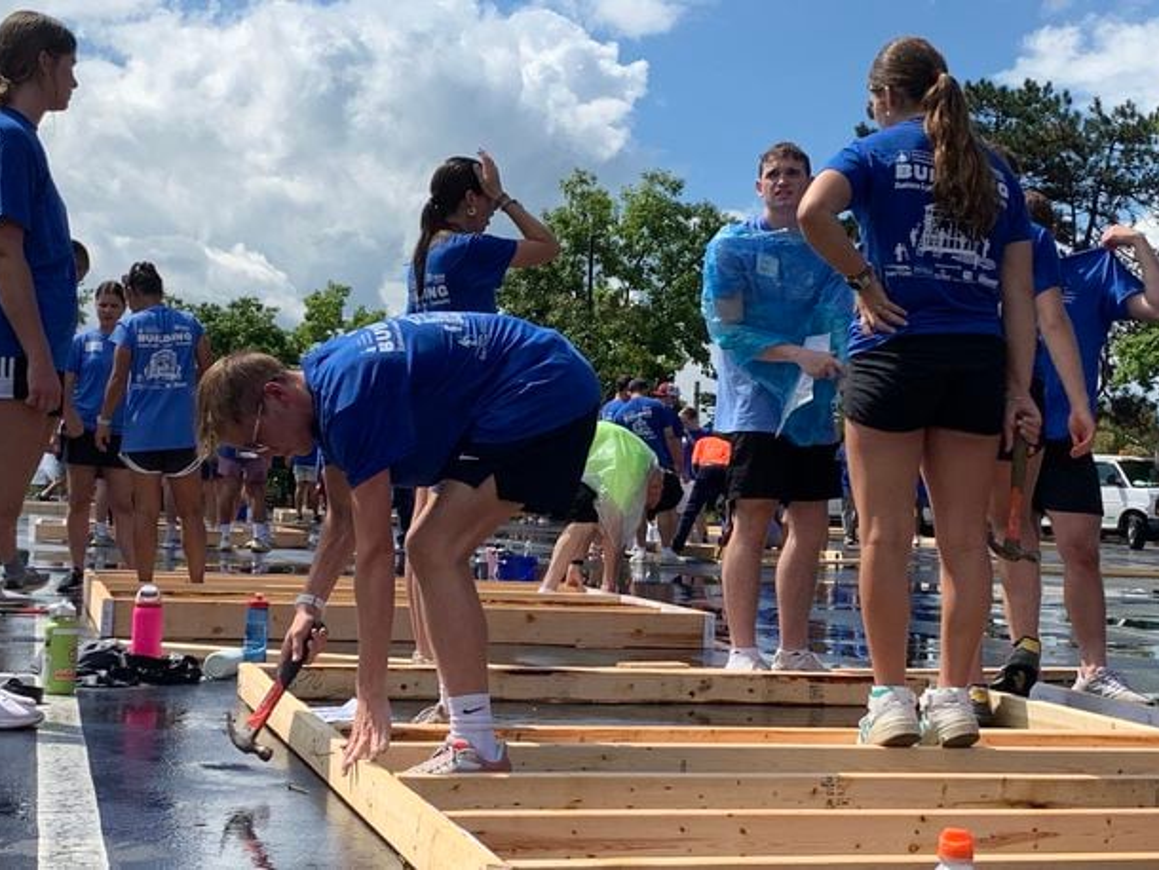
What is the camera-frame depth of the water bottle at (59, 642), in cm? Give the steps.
Edge pixels: (63, 601), (56, 695)
True span across the view ≈ 34.8 cm
Apparent span = √((63 − 56)² + (695 − 601)²) = 94 px
Focal length ≈ 1690 px
Distance = focal length × true span / apparent span = 1690 × 34.8 / 94 = 625.7 cm
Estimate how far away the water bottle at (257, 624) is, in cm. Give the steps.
Edge pixels: (259, 593), (253, 662)
True span across the view ≈ 30.0 cm
Apparent span = √((259 − 253)² + (662 − 593)²) = 69 px
Distance = focal length × true span / apparent span = 1690 × 30.0 / 69 = 734.8 cm
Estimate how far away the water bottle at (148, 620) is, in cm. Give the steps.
Edge pixels: (145, 583), (146, 656)
True span across the view ≈ 30.3 cm
Apparent span = √((146 − 145)² + (656 − 583)²) = 73 px
Distance = focal length × true span / apparent span = 1690 × 30.3 / 73 = 701.5 cm
